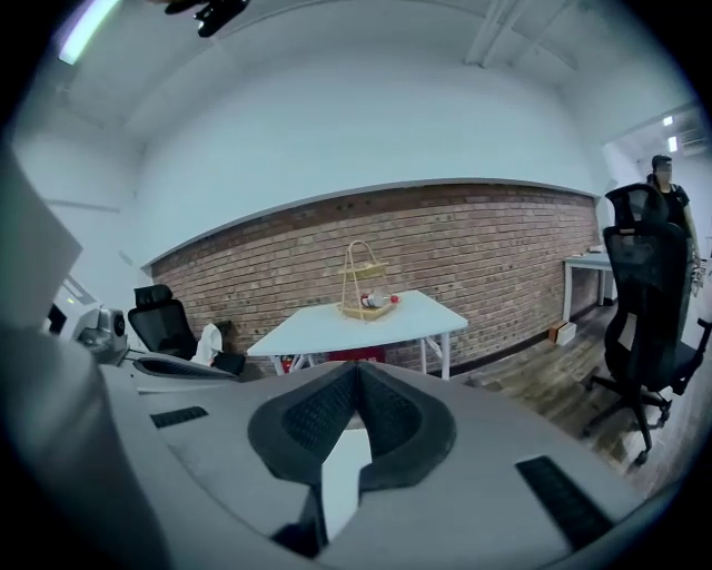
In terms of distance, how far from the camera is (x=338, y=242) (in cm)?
108.5

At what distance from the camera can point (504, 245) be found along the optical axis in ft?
3.340

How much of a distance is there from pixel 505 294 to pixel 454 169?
983 millimetres

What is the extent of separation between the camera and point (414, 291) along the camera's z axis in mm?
1071

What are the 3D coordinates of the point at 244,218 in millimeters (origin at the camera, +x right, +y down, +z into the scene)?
(-777, -427, 997)

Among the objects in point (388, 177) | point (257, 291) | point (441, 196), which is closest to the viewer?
point (388, 177)

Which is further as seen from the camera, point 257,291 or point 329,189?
point 257,291

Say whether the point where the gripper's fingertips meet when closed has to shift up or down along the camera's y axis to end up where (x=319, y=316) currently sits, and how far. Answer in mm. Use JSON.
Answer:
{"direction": "down", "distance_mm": 136}

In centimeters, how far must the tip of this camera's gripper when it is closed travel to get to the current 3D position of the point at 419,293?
96.4

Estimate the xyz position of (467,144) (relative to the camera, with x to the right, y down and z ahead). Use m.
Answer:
(0.748, -0.928, 0.836)

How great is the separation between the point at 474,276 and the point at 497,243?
324mm

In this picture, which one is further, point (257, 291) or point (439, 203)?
point (257, 291)

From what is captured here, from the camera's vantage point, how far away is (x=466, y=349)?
111.9 cm

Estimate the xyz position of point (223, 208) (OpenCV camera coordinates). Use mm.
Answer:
(-956, -514, 963)

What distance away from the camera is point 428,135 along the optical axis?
846mm

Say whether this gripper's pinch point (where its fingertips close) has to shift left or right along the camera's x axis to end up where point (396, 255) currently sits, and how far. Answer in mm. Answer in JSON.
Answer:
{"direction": "right", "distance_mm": 262}

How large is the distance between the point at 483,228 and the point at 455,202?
0.281m

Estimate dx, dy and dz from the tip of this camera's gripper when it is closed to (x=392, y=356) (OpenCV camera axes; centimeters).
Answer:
(26.0, 50.0, 105.0)

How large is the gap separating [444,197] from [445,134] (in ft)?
1.458

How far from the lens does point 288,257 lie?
1115mm

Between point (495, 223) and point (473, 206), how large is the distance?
0.725 ft

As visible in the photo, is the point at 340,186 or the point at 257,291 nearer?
the point at 340,186

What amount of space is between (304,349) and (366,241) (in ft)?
2.523

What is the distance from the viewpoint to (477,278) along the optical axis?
105.8 cm

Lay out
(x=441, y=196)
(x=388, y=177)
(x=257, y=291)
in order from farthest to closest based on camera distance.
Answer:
(x=257, y=291) → (x=441, y=196) → (x=388, y=177)

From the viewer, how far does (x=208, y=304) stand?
1.202 metres

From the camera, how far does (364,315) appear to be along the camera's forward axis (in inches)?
26.35
